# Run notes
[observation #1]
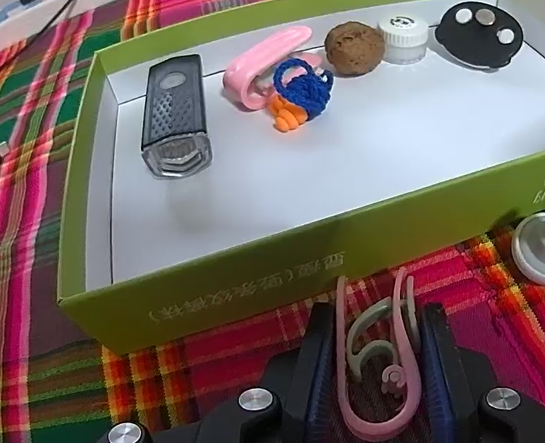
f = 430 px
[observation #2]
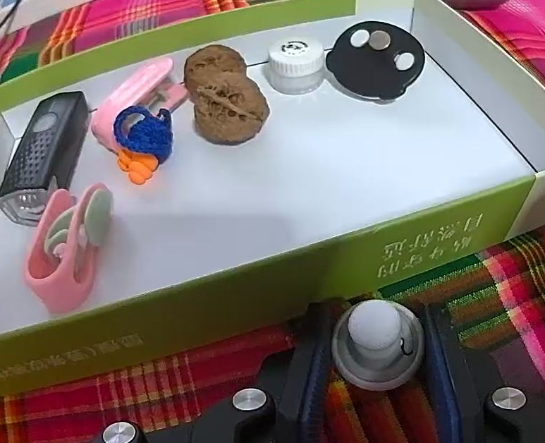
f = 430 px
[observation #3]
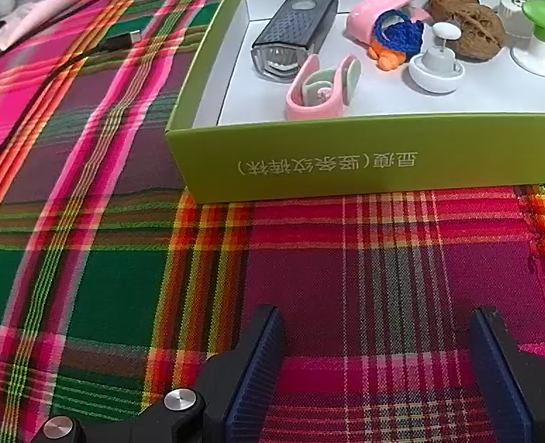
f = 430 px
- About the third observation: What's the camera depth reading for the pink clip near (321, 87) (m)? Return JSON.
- {"answer_m": 0.172}
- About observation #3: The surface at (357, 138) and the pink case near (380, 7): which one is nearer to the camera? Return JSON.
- {"answer": "surface at (357, 138)"}
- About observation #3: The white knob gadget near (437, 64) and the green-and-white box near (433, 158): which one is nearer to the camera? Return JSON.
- {"answer": "green-and-white box"}
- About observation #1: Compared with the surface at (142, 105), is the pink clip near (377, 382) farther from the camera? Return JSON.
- {"answer": false}
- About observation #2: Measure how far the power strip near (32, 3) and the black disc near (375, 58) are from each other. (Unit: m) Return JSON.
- {"answer_m": 0.329}
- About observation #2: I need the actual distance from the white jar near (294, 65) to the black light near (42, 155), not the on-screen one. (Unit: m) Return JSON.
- {"answer_m": 0.116}
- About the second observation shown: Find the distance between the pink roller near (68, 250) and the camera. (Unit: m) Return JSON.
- {"answer_m": 0.134}
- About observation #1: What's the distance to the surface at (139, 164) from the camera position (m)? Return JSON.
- {"answer_m": 0.187}
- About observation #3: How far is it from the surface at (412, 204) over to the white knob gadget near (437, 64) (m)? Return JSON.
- {"answer_m": 0.068}
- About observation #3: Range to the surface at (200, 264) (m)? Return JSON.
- {"answer_m": 0.147}
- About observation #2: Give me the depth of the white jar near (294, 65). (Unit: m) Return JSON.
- {"answer_m": 0.186}
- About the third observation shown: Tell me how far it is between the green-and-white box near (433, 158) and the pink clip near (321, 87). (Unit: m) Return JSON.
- {"answer_m": 0.062}
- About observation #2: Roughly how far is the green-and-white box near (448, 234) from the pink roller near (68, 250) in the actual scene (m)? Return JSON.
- {"answer_m": 0.120}
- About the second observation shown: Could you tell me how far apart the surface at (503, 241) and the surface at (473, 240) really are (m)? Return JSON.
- {"answer_m": 0.020}
